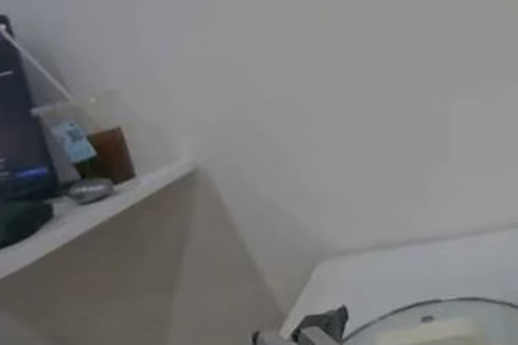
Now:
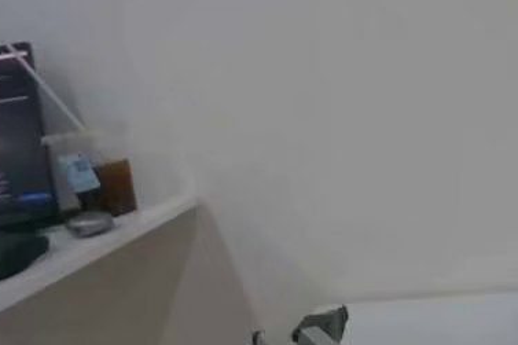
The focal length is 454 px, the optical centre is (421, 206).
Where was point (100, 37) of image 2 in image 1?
[78, 4]
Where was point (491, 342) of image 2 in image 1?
[493, 277]
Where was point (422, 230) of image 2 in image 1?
[419, 176]
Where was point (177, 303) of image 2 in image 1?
[185, 268]
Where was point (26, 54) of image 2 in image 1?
[6, 27]
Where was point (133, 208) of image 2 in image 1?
[131, 175]
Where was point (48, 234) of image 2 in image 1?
[51, 202]
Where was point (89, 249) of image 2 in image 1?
[90, 215]
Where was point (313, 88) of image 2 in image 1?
[299, 40]
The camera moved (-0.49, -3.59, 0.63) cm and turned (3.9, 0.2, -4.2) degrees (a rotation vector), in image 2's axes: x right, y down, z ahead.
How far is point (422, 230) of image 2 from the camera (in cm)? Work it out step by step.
Match in image 1: (419, 176)
Lens distortion: small
Corrected for the turn = (419, 176) rotated by (-3.9, -0.2, 4.2) degrees = (418, 207)
Shift in y = 207 - 230 = -23 px
Pixels from centre = 207 - 206 = 1 px
Depth = (focal length * move down - pixels from centre * move ahead) / shift = (454 * (-3.59) - 1 * 0.63) / (-23) = (-1629.86 - 0.63) / (-23) = -1630.49 / (-23) = 70.9 cm
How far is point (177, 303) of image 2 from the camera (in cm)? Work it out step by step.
Match in image 1: (185, 268)
Lens distortion: small
Corrected for the turn = (185, 268) rotated by (-3.9, -0.2, 4.2) degrees = (175, 282)
Shift in y = 282 - 303 = -21 px
Pixels from centre = 282 - 206 = 76 px
Depth = (focal length * move down - pixels from centre * move ahead) / shift = (454 * (-3.59) - 76 * 0.63) / (-21) = (-1629.86 - 47.88) / (-21) = -1677.74 / (-21) = 79.9 cm
